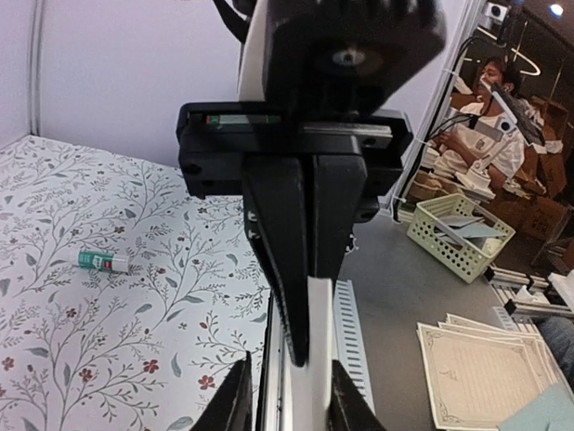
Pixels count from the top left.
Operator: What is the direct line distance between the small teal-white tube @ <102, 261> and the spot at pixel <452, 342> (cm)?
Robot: 53.5
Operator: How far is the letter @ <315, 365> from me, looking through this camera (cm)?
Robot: 8.6
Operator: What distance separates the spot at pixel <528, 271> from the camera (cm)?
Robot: 236.8
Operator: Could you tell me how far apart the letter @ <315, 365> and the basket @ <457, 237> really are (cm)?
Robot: 61.4
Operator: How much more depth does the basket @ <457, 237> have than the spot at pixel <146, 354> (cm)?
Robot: 28.8
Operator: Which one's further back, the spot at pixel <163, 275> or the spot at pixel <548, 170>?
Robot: spot at pixel <548, 170>
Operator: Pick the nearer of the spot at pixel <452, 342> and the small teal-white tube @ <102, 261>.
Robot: small teal-white tube @ <102, 261>
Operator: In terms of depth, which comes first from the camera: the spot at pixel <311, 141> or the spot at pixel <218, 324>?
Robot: spot at pixel <311, 141>
